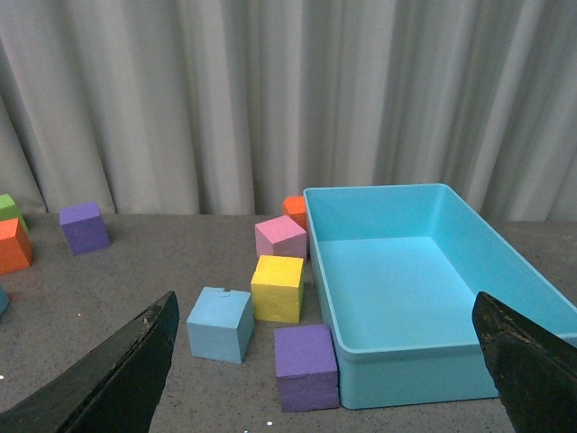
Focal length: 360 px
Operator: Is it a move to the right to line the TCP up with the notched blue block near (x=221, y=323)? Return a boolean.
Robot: False
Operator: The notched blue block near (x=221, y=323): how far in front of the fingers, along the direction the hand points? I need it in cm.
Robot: 21.0 centimeters.
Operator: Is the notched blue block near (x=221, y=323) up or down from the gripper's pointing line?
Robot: Down.
